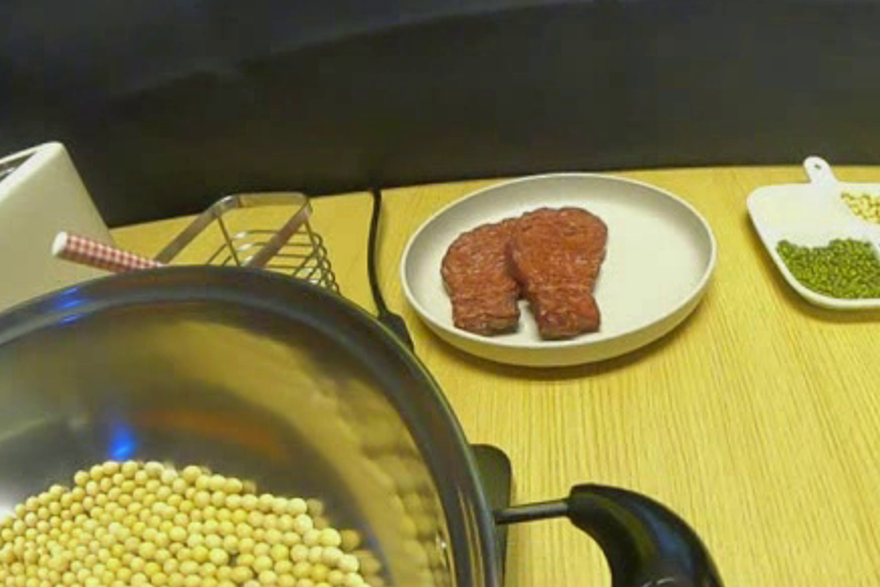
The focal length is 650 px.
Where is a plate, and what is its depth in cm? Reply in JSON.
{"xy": [658, 263], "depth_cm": 42.1}
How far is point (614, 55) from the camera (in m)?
0.451
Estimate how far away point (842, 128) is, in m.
0.485
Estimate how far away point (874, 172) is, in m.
0.506
